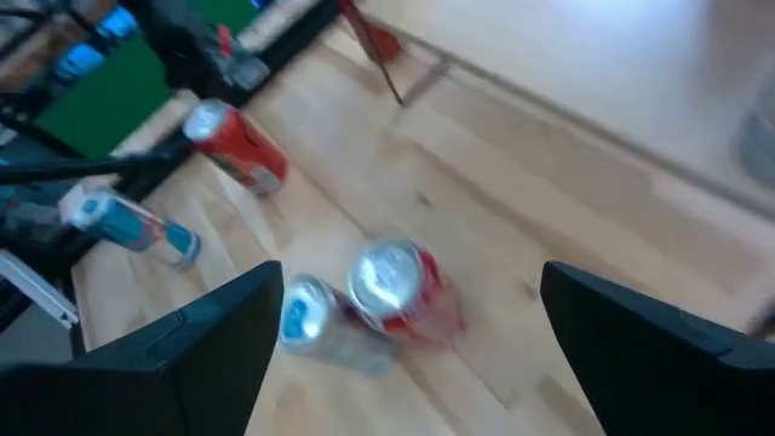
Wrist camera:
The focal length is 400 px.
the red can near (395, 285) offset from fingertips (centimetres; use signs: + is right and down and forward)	[-0.4, 7.7, 12.9]
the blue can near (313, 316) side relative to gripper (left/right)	left
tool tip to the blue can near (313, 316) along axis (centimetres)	12.2
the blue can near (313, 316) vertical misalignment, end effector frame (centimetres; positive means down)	9.6
